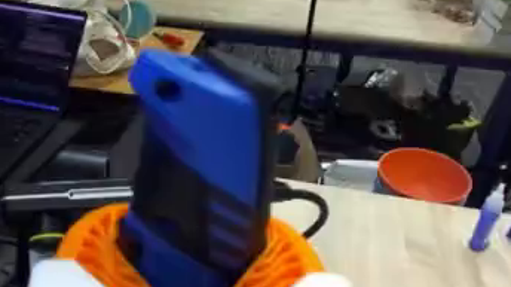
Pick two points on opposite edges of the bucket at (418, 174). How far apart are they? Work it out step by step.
Real size ≈ 14.9 cm
Opposite edges: (379, 166), (471, 183)
Size in the image = √((471 − 379)² + (183 − 166)²) = 94 px
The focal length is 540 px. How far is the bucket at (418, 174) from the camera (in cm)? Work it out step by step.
Distance from the camera = focal length × real size / size in the image = 540 × 14.9 / 94 = 85.6 cm
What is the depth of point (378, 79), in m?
2.619
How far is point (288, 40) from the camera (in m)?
1.966
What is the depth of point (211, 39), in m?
2.009
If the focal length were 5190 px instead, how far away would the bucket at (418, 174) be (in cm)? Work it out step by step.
Distance from the camera = focal length × real size / size in the image = 5190 × 14.9 / 94 = 822.7 cm
